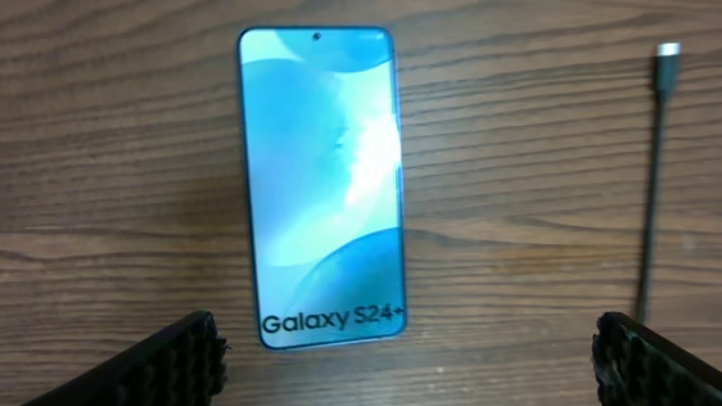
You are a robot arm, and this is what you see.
Only counting the approach direction, the phone at pixel 321,188 is forward of the fingertip plane by 115 mm.
Laterally, the phone at pixel 321,188 lies away from the gripper tips by 36 mm left.
